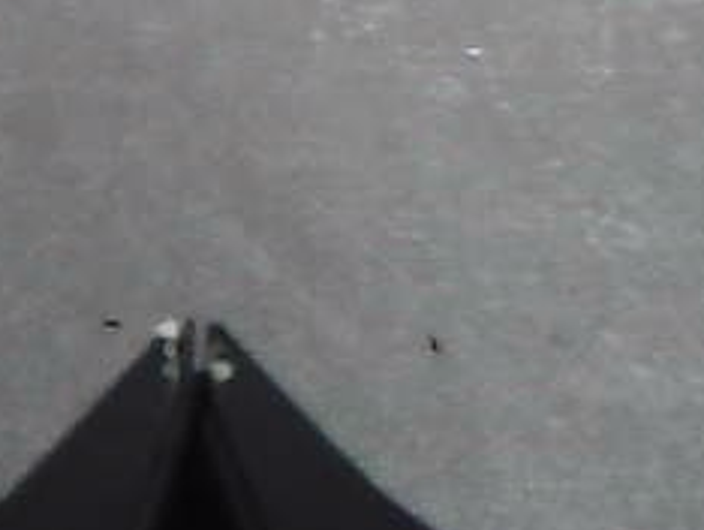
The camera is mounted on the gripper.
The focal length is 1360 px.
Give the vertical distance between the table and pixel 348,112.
around 0.0cm
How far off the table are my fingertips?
around 11.8cm
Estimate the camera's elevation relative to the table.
around 21.4cm
